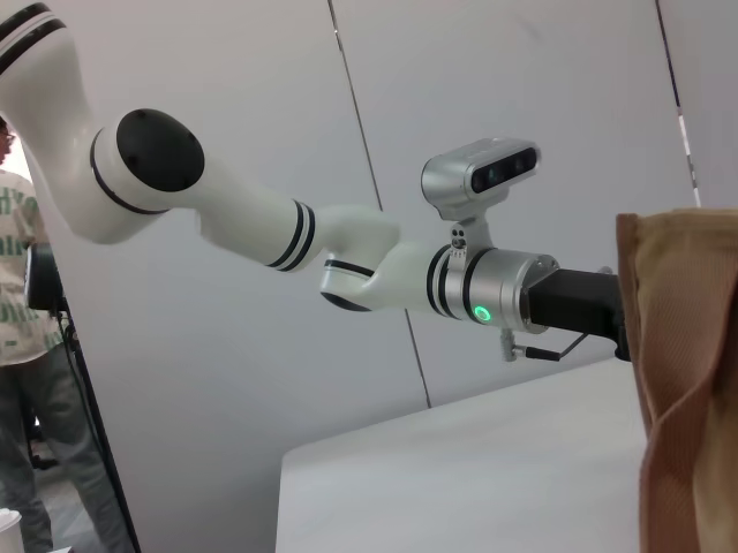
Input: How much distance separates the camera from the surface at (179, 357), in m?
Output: ~0.873 metres.
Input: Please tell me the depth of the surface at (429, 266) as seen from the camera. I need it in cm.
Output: ~56.0 centimetres.
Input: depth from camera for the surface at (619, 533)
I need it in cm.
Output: ~48.6 centimetres.
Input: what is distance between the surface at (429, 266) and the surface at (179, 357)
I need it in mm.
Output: ~440 millimetres.
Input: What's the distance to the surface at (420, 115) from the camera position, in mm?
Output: ~886 millimetres.
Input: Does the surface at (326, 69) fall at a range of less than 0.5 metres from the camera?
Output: No.
